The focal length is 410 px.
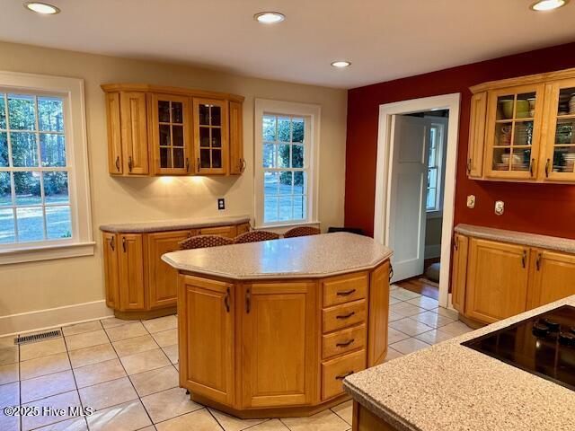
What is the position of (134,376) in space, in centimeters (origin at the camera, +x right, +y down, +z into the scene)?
(-108, 113, 285)

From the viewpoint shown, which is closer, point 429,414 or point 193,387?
point 429,414

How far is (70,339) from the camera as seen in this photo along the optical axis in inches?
135

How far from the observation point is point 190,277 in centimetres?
237

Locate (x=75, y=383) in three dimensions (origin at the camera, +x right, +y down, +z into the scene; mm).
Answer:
(-1434, 1142, 2748)

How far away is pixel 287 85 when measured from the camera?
480cm

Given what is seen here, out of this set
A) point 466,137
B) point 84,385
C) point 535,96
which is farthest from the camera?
point 466,137

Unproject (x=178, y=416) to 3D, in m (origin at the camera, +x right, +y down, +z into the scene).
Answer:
(-0.65, 1.20, 2.41)

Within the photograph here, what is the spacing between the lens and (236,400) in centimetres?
232

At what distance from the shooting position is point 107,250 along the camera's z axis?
377 cm

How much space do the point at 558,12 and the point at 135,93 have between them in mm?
3259

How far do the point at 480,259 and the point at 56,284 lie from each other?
3.80 metres

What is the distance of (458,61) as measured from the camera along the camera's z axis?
12.4 ft

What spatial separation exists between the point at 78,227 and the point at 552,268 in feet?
13.1

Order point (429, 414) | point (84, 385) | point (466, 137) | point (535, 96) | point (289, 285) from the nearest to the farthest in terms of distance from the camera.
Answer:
point (429, 414), point (289, 285), point (84, 385), point (535, 96), point (466, 137)

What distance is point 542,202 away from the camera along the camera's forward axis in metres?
3.48

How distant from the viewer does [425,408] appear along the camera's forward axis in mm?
1008

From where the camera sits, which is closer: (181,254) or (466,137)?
(181,254)

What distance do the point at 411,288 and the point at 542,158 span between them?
88.9 inches

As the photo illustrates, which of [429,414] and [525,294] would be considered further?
[525,294]

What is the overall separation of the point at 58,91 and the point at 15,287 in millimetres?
1744

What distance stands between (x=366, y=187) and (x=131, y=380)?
3466 mm

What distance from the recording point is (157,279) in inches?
150
